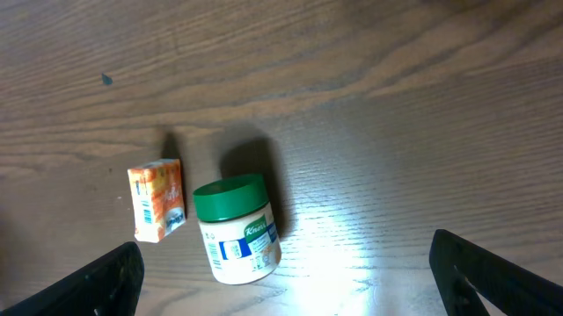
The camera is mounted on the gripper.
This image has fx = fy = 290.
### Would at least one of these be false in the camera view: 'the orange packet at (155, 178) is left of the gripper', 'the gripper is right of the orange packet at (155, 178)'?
no

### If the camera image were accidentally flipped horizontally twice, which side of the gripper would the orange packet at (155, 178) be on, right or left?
left

